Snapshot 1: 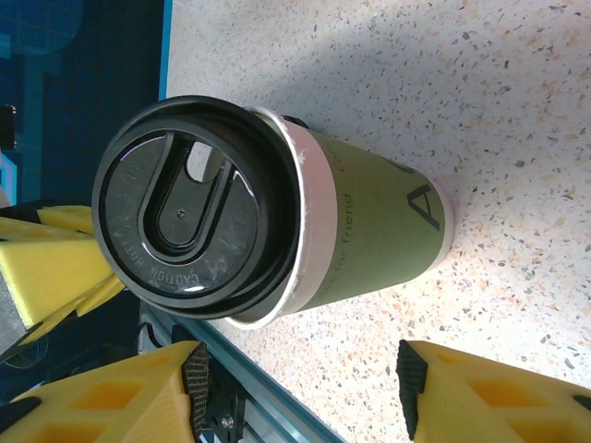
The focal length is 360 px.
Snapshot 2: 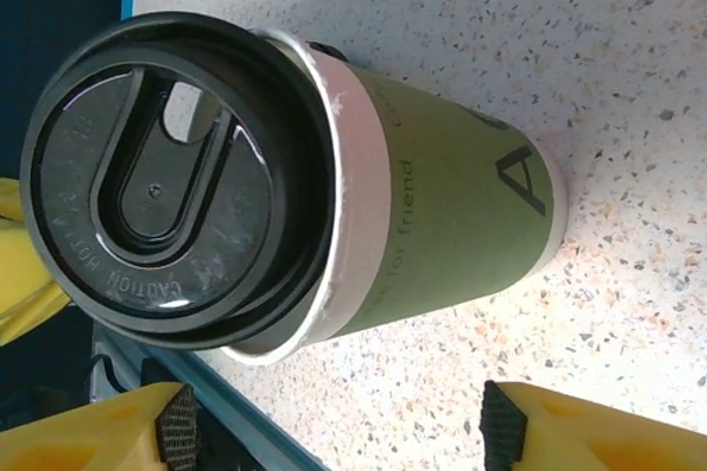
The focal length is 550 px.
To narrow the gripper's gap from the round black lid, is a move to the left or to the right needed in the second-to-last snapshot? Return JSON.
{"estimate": "left"}
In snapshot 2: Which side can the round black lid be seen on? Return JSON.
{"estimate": "left"}
